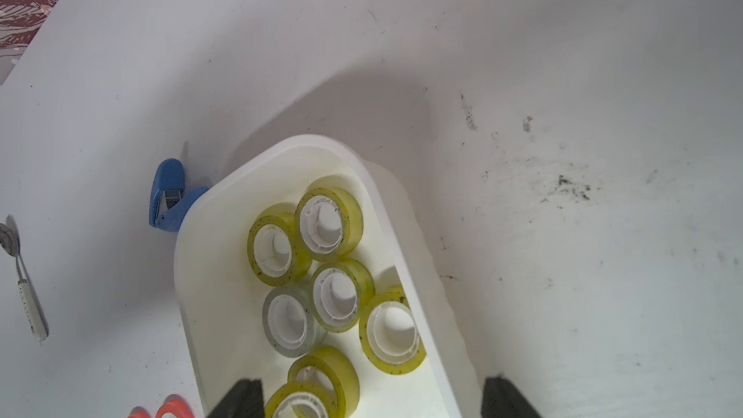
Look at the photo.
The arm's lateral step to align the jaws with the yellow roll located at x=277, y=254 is 69mm to the left.
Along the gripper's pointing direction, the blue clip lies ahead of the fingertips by 225mm.
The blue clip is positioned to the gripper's left.
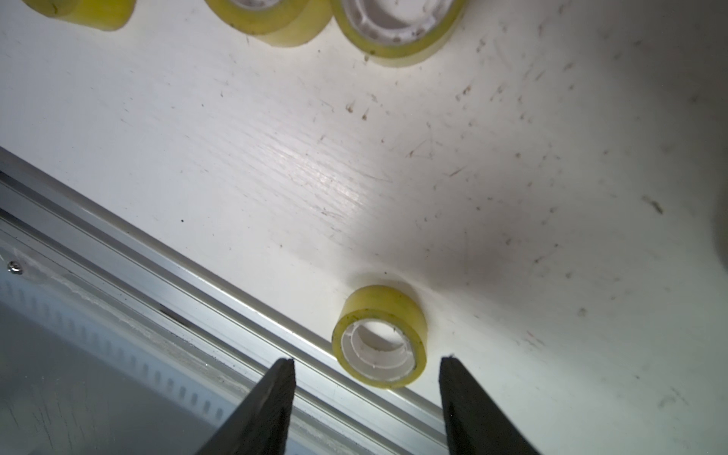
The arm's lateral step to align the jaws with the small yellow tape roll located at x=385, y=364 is 10mm to the right.
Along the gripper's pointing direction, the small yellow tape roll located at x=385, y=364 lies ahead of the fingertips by 24mm.
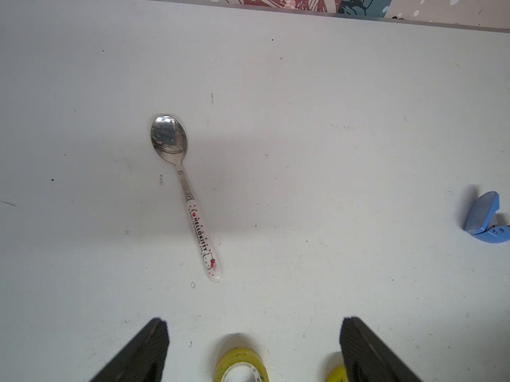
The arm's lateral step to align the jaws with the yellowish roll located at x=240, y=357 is 13mm to the left.
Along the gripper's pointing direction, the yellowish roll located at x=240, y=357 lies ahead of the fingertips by 57mm.
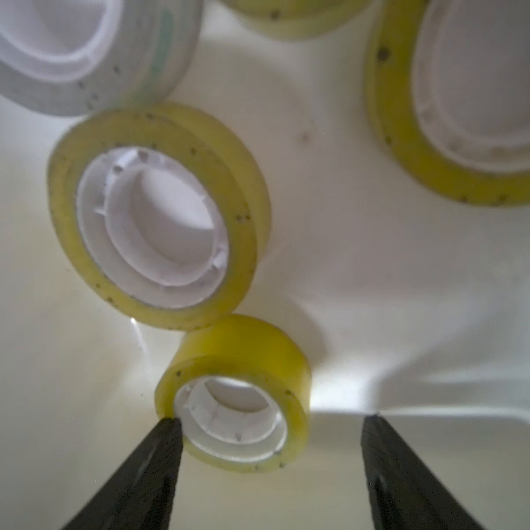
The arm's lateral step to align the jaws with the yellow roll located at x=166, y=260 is 27mm to the left.
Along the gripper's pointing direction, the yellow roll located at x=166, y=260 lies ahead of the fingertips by 8mm.
